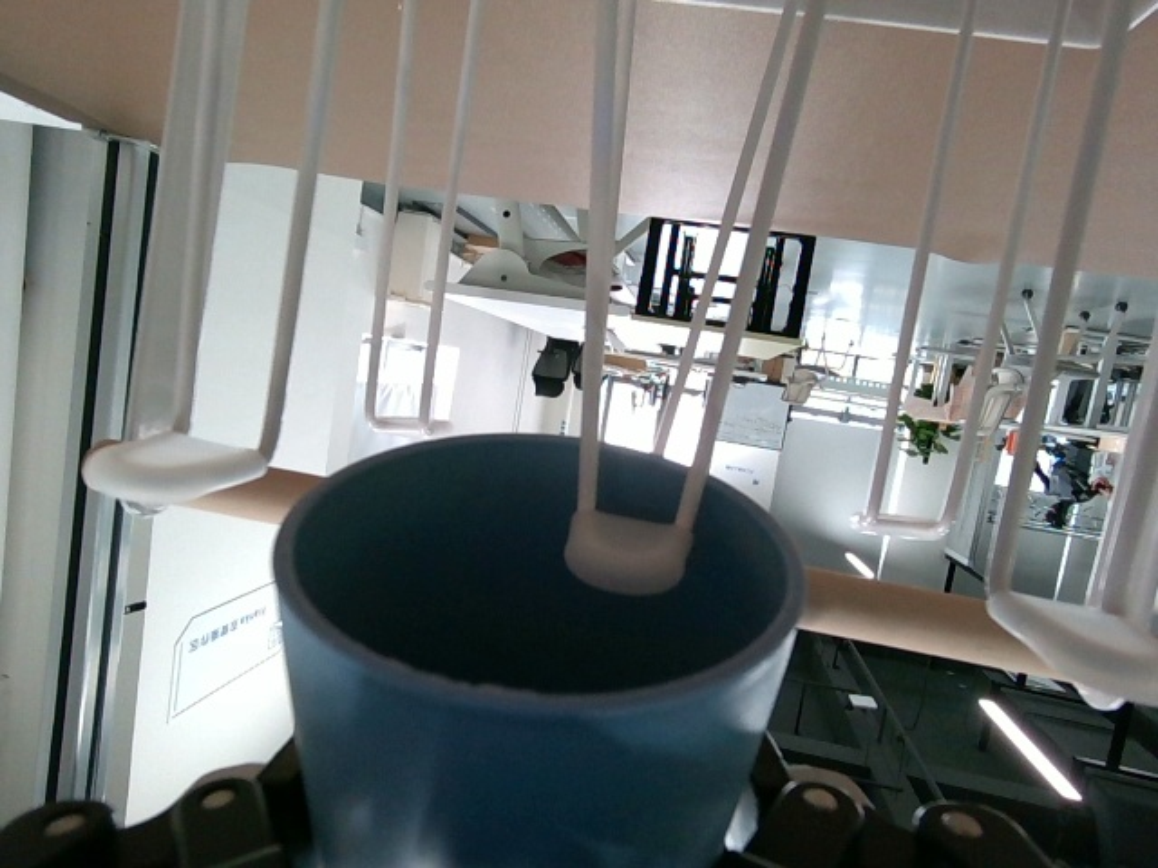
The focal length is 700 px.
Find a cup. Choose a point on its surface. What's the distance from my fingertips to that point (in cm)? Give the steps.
Where the fingertips would meet: pixel (540, 706), depth ~ 16.4 cm
Cup: pixel (503, 713), depth ~ 7.1 cm
Ahead = object depth - fingertip depth = 7.1 - 16.4 = -9.3 cm
Right of the fingertips ~ 0.2 cm
Down from the fingertips ~ -3.5 cm
Distance = sqrt(ahead**2 + right**2 + down**2) = sqrt((-9.3)**2 + 0.2**2 + (-3.5)**2) = 9.9 cm
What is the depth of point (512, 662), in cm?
14.3
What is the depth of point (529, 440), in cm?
12.4
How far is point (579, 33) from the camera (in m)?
0.260
